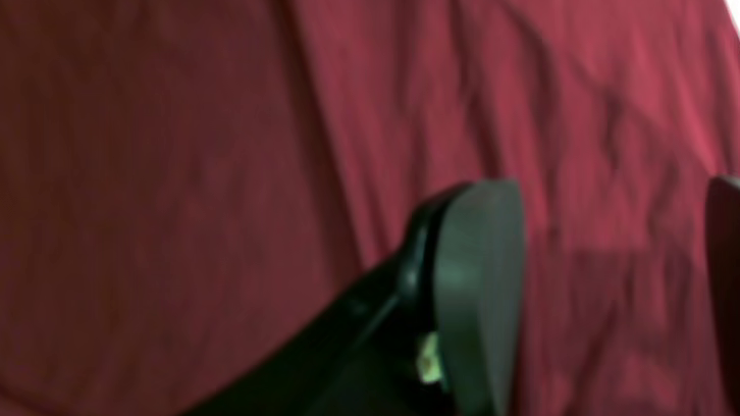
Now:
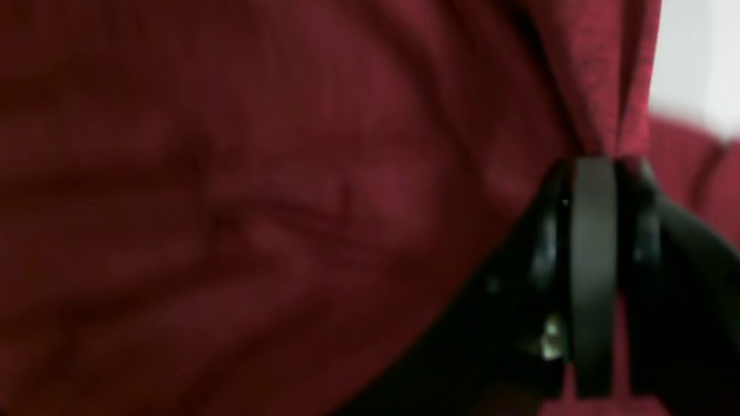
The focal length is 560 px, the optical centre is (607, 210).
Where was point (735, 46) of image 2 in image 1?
out of view
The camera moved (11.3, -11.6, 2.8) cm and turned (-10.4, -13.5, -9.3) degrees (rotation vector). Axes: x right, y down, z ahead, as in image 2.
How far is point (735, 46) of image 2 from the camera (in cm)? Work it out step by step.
Match in image 1: out of view, so can't triangulate
Depth by eye ≈ 20.2 cm
